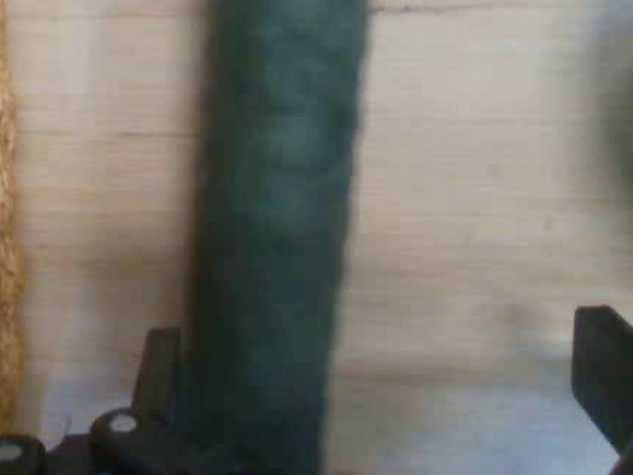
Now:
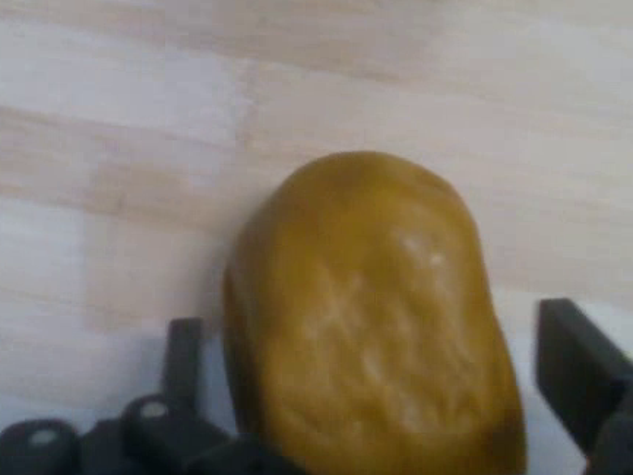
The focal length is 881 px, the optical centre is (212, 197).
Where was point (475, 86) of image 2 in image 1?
out of view
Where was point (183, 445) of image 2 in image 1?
on the gripper
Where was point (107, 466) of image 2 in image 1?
moved
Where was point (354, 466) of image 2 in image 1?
out of view
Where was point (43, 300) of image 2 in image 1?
out of view
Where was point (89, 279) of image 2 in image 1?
out of view
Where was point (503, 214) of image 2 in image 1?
out of view
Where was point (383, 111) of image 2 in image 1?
out of view
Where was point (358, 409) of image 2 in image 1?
out of view
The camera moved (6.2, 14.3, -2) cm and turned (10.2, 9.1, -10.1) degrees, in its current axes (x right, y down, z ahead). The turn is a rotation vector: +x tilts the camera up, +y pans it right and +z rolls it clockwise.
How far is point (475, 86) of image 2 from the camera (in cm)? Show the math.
Same point in image 1: out of view, so can't triangulate
Depth by eye: about 22.9 cm
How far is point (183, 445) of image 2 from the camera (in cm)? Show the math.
Same point in image 1: it moves with the camera, so can't triangulate
Depth by eye: about 12.2 cm
